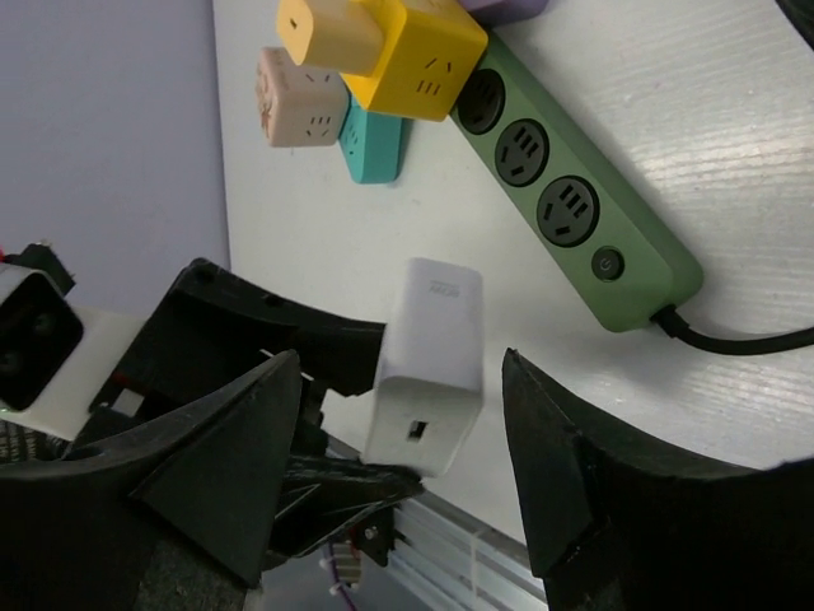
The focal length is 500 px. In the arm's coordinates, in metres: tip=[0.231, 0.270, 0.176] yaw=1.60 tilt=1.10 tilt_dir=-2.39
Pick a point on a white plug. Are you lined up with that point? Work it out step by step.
White plug: at (430, 359)
Spot straight below the gripper: (401, 364)
Offset right in the picture ≈ 0.003 m
Offset up in the picture ≈ 0.001 m
Picture right, in the arm's axes = (cos(yaw), sin(yaw)) = (cos(1.60), sin(1.60)) = (-0.029, 1.000)
Picture up, in the arm's axes = (-sin(yaw), cos(yaw)) = (-1.000, -0.029)
Move = offset right × picture right + offset up × picture up = 0.003 × (-0.029, 1.000) + 0.001 × (-1.000, -0.029) = (-0.001, 0.003) m
Goal = tip + move = (0.231, 0.270) + (-0.001, 0.003) = (0.230, 0.273) m
Distance to move = √((-0.001)² + 0.003²) = 0.003 m
Lined up (within 0.02 m)? 0.003 < 0.02, so yes
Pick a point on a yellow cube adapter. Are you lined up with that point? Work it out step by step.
Yellow cube adapter: at (405, 56)
Spot straight below the gripper: (401, 364)
Offset right in the picture ≈ -0.108 m
Offset up in the picture ≈ 0.130 m
Picture right, in the arm's axes = (cos(yaw), sin(yaw)) = (cos(1.60), sin(1.60)) = (-0.029, 1.000)
Picture up, in the arm's axes = (-sin(yaw), cos(yaw)) = (-1.000, -0.029)
Move = offset right × picture right + offset up × picture up = -0.108 × (-0.029, 1.000) + 0.130 × (-1.000, -0.029) = (-0.127, -0.112) m
Goal = tip + move = (0.231, 0.270) + (-0.127, -0.112) = (0.104, 0.158) m
Distance to move = √((-0.127)² + (-0.112)²) = 0.169 m
Lined up (within 0.02 m)? 0.169 ≥ 0.02, so no
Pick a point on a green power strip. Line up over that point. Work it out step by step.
Green power strip: at (626, 264)
Spot straight below the gripper: (401, 364)
Offset right in the picture ≈ -0.010 m (measured in the arm's xy plane; from this camera angle, the point appears right of the landing spot)
Offset up in the picture ≈ 0.023 m
Picture right, in the arm's axes = (cos(yaw), sin(yaw)) = (cos(1.60), sin(1.60)) = (-0.029, 1.000)
Picture up, in the arm's axes = (-sin(yaw), cos(yaw)) = (-1.000, -0.029)
Move = offset right × picture right + offset up × picture up = -0.010 × (-0.029, 1.000) + 0.023 × (-1.000, -0.029) = (-0.023, -0.011) m
Goal = tip + move = (0.231, 0.270) + (-0.023, -0.011) = (0.208, 0.259) m
Distance to move = √((-0.023)² + (-0.011)²) = 0.025 m
Lined up to begin with (within 0.02 m)? 0.025 ≥ 0.02, so no
